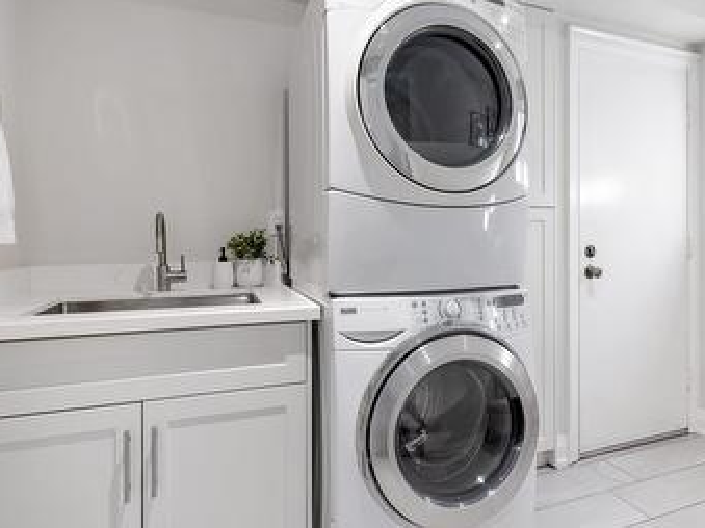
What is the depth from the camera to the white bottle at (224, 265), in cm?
197.2
